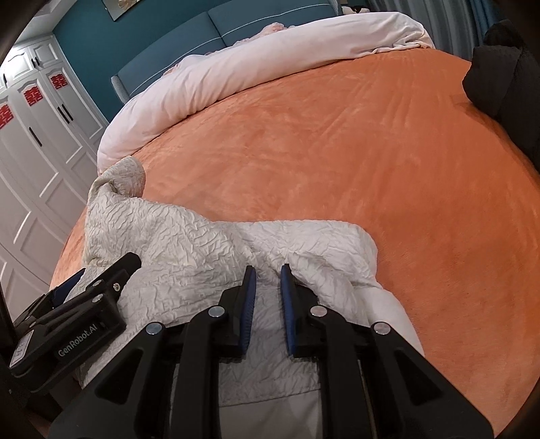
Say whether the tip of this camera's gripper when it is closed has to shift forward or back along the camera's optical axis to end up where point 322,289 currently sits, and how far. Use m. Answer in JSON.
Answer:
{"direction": "back", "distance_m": 0.034}

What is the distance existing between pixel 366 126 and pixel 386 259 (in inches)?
6.69

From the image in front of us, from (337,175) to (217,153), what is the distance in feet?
0.663

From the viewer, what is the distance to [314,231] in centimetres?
12.8

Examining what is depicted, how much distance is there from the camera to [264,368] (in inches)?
2.76

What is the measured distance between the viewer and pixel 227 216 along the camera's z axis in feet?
0.644

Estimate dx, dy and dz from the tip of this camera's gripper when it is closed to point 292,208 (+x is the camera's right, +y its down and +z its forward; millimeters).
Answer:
(17, -48, 42)

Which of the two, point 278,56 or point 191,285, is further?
point 278,56

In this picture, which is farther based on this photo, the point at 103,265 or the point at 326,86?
the point at 326,86

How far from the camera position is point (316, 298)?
0.287ft

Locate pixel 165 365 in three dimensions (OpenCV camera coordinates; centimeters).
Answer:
(-3.8, 5.1, 5.3)

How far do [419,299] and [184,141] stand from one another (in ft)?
1.711

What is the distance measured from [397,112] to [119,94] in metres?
1.939

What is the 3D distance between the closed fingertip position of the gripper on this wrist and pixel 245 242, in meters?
0.029

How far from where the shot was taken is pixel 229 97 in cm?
58.7

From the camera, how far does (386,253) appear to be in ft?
0.380

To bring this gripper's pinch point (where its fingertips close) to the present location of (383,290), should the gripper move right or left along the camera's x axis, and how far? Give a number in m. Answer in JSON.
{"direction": "right", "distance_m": 0.059}

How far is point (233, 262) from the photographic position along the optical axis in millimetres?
119

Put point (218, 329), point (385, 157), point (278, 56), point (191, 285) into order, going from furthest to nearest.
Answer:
point (278, 56)
point (385, 157)
point (191, 285)
point (218, 329)

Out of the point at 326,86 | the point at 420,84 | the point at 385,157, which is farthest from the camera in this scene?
the point at 326,86

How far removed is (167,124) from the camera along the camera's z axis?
26.54 inches

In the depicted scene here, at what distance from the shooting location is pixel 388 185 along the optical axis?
0.479 ft

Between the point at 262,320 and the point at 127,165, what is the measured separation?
7.81 inches

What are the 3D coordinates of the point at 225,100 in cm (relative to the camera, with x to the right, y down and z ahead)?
(-14.8, -39.2, 57.5)

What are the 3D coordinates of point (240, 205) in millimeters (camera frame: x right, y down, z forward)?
(-30, -15, 199)

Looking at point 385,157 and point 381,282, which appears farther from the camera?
point 385,157

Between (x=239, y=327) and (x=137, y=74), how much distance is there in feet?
6.177
